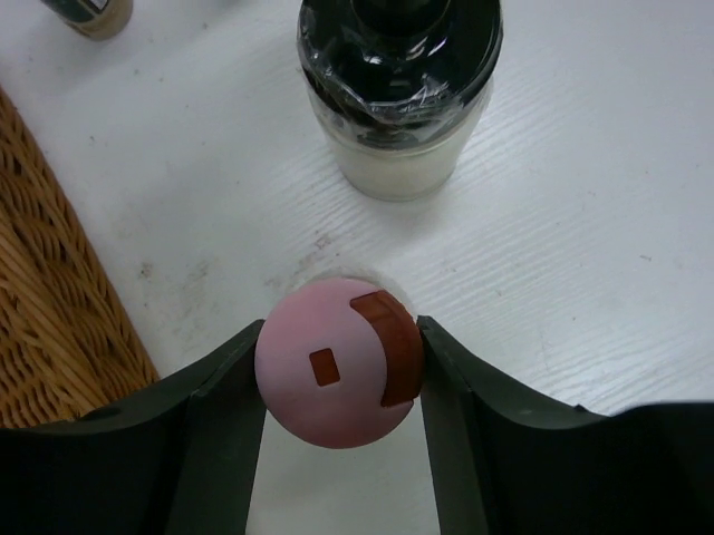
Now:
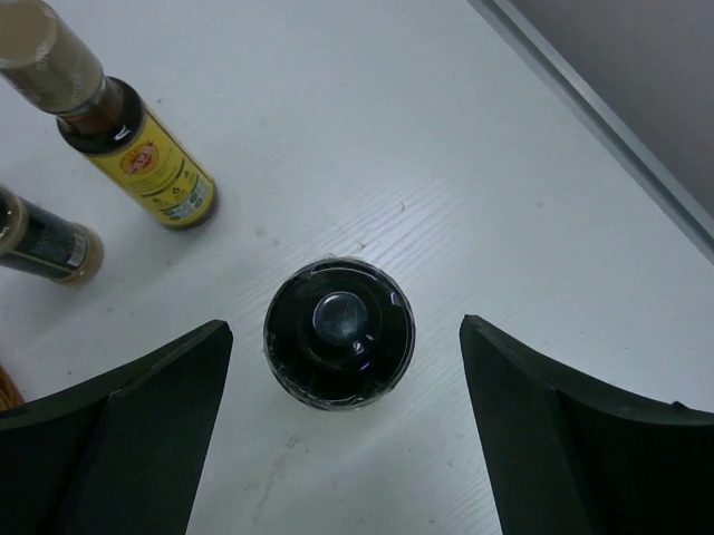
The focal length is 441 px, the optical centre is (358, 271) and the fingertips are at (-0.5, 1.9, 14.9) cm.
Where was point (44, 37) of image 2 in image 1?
out of view
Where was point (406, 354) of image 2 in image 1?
[482, 67]
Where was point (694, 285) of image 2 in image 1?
out of view
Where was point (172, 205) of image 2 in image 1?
out of view
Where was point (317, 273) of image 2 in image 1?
out of view
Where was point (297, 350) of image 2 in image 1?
[339, 31]
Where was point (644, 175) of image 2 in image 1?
out of view
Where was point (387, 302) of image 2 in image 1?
out of view
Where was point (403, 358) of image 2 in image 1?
[478, 69]
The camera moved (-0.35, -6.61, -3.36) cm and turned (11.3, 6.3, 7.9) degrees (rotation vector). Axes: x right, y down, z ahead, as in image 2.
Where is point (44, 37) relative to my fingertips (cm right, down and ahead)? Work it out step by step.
Same point in image 1: out of view, so can't triangulate
Estimated depth ≈ 14.0 cm
Right of the camera ≈ -10.2 cm
Down from the camera ≈ -7.6 cm
From the fingertips = (right, down, depth) − fingertips = (-10.2, -7.6, 14.0) − (-0.5, 1.9, 14.9) = (-9.7, -9.5, -0.9) cm
Between the fingers? no
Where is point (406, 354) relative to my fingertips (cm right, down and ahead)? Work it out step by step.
Same point in image 1: (482, 67)
Lens distortion: small
With the camera's turn undone = (482, 67) rotated by (-11.3, -6.3, -7.9) degrees = (404, 157)
Disparity in y = 157 − 354 = -197 px
Pixels from centre = 157 − 271 = -114 px
Depth = (focal length × move down − pixels from centre × move ahead) / disparity = (441 × (-6.61) − (-114) × (-3.36)) / (-197) = (-2915.01 − 383.04) / (-197) = -3298.05 / (-197) = 16.7 cm
Right of the camera = (x − centre x) × depth / focal length = (406 − 358) × 16.7 / 441 = 1.8 cm
Down from the camera = (y − centre y) × depth / focal length = (354 − 271) × 16.7 / 441 = 3.1 cm
From the fingertips = (right, down, depth) − fingertips = (1.8, 3.1, 16.7) − (-0.5, 1.9, 14.9) = (2.3, 1.2, 1.8) cm
Between the fingers? no
